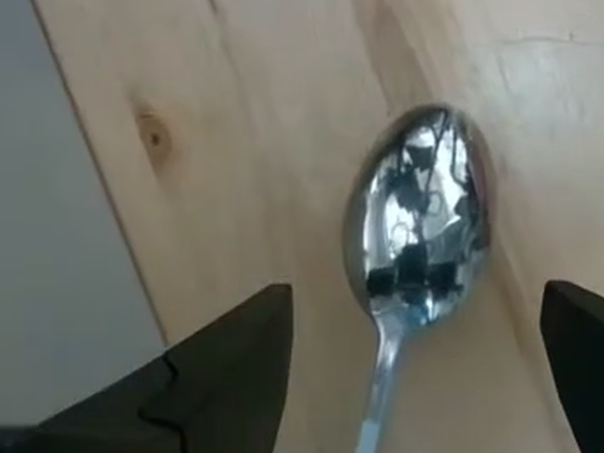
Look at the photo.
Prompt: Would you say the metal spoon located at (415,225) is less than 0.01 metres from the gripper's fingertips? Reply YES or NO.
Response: NO

